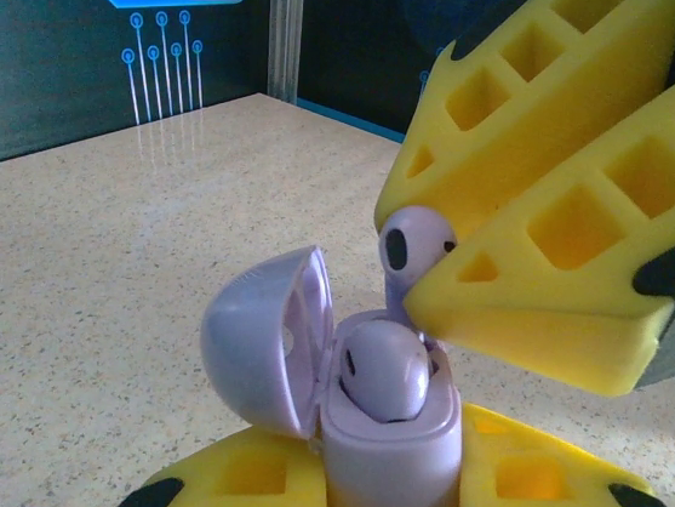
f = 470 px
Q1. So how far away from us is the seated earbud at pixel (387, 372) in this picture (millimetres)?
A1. Somewhere near 64 mm.

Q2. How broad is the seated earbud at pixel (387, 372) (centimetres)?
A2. Probably around 1.3 cm.

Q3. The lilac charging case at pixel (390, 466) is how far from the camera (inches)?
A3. The lilac charging case at pixel (390, 466) sits about 2.3 in away.

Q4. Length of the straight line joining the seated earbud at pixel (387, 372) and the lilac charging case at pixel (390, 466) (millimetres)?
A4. About 12 mm.

